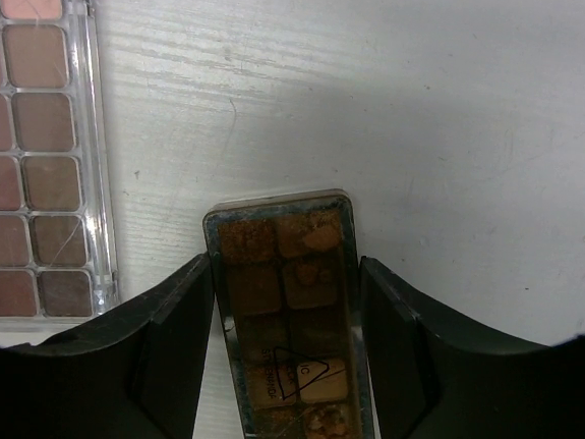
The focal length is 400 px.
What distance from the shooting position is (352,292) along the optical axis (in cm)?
14.3

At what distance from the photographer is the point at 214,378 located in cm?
16.3

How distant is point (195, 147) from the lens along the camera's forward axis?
139mm

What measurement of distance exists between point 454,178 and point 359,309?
5.8cm

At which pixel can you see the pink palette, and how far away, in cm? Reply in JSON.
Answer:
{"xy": [25, 140], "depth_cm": 13.4}

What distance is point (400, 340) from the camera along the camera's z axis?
0.091 m

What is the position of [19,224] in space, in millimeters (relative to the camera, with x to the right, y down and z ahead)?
(-98, 2, 141)

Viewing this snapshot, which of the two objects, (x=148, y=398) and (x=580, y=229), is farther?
(x=580, y=229)

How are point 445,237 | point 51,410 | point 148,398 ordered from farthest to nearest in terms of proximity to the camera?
point 445,237 > point 148,398 > point 51,410

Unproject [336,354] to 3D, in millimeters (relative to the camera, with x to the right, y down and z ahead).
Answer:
(16, 50, 149)

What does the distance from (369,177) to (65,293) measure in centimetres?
11.9

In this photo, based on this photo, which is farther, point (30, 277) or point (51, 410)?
point (30, 277)

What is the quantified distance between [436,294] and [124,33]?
5.77 inches

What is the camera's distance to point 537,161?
14.5 cm

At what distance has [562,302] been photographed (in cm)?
16.0

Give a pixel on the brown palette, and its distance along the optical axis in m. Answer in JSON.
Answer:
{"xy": [285, 303], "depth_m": 0.142}

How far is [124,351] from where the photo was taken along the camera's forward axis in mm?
70

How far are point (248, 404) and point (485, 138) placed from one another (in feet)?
0.432

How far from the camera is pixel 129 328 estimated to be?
8.1 centimetres
